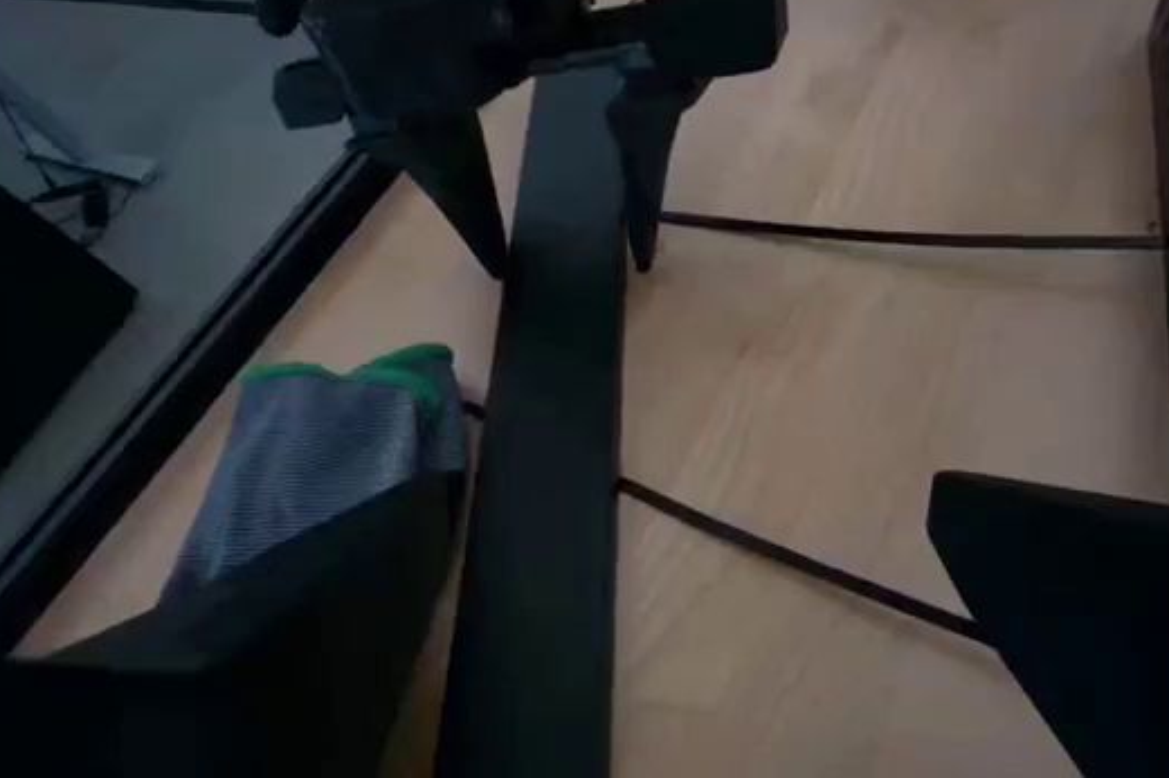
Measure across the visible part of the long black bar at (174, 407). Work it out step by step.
True size ≈ 2.4 cm
Edges: (150, 387), (193, 423)
Apparent size = sqrt((193 - 150)^2 + (423 - 387)^2) = 56 px
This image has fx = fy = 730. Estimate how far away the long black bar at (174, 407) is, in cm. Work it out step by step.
Distance = focal length * true size / apparent size = 730 * 2.4 / 56 = 31.3 cm
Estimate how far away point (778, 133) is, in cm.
31.8
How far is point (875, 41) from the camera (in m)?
0.33
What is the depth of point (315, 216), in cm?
35.2
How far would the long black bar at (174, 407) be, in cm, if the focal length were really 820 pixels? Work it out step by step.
Distance = focal length * true size / apparent size = 820 * 2.4 / 56 = 35.1 cm
